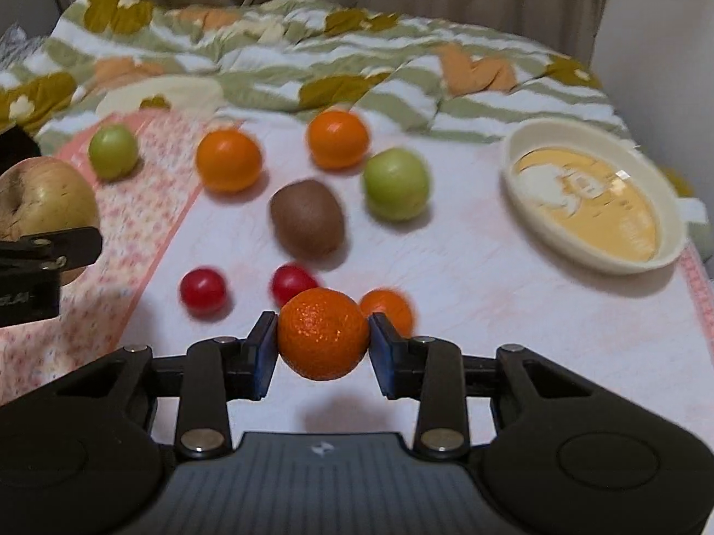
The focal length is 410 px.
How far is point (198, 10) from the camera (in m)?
1.18
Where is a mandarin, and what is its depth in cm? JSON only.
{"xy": [322, 326], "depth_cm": 12.7}
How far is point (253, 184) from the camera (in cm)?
35.0
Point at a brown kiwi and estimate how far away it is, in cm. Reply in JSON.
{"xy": [307, 215], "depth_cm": 27.5}
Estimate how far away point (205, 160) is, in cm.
31.9
